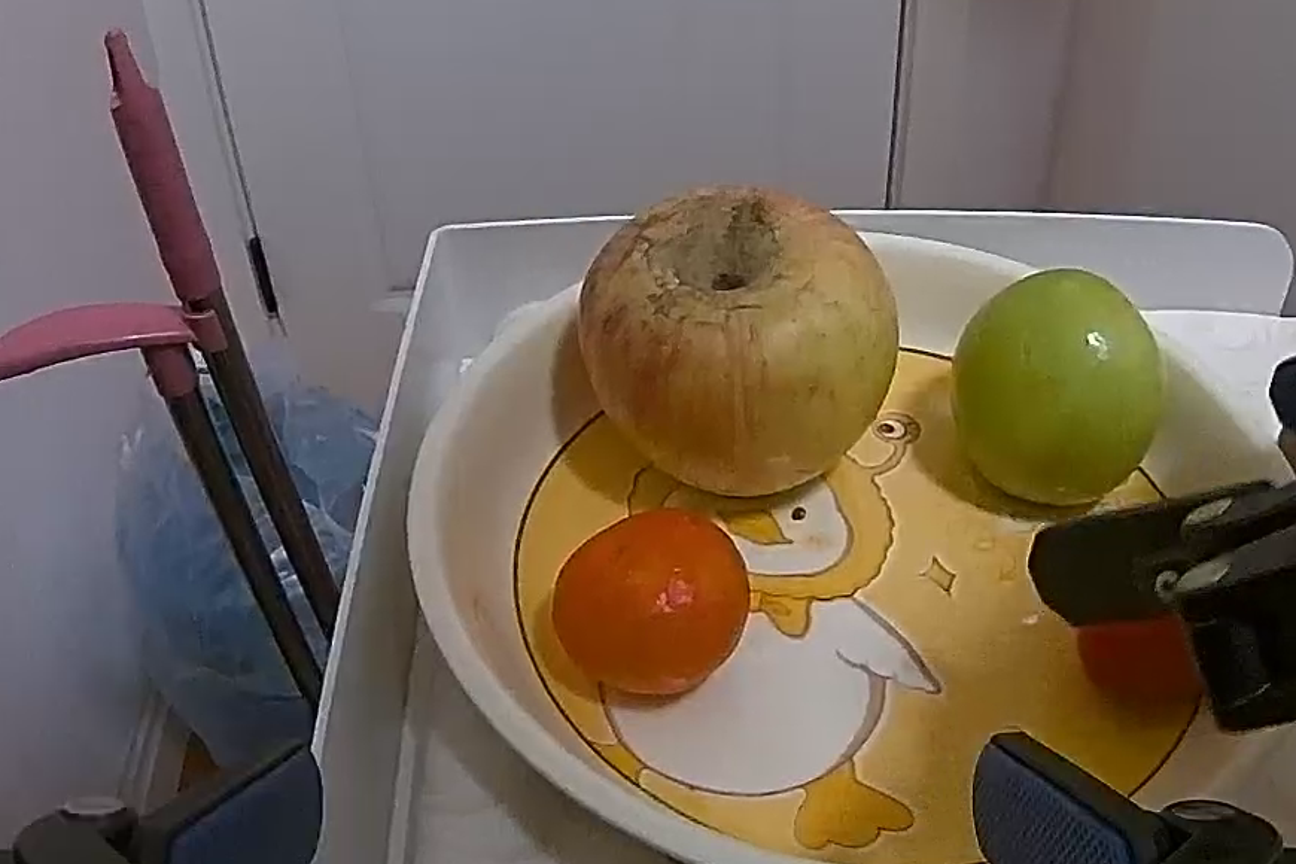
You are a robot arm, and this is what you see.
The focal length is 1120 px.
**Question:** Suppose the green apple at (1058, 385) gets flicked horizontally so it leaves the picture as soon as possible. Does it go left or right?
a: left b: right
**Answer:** b

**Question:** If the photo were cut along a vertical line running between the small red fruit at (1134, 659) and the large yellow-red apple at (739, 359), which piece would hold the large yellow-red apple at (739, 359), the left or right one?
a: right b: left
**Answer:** b

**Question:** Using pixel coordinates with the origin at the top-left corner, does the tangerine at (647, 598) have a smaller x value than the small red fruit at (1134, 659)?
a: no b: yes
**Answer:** b

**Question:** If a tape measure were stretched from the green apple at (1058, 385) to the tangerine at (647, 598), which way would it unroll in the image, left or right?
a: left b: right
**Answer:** a

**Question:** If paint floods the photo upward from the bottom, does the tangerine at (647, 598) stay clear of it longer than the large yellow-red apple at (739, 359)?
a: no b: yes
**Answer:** a

